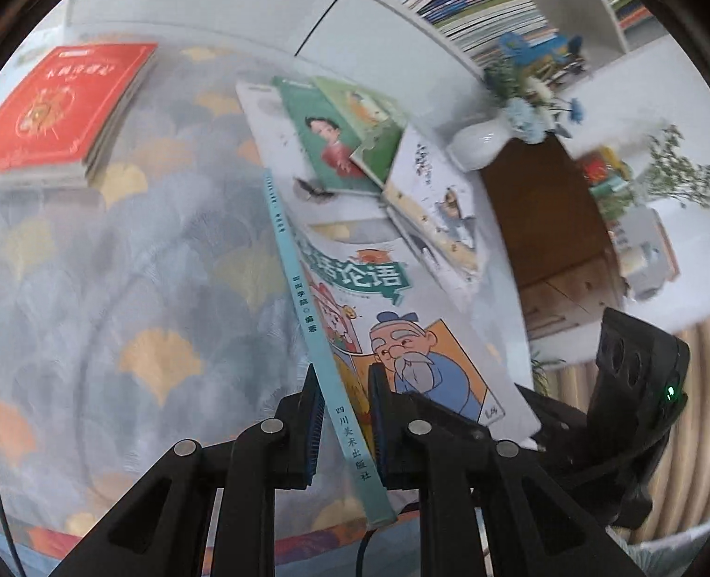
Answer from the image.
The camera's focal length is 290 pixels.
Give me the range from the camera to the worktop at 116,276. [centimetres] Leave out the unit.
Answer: 14.7
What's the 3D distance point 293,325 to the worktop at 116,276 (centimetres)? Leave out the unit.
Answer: 14.0
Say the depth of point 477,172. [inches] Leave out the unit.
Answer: 25.0
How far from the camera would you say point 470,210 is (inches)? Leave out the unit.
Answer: 17.1
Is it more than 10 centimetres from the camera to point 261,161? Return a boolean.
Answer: True
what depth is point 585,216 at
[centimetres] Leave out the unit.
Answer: 41.9
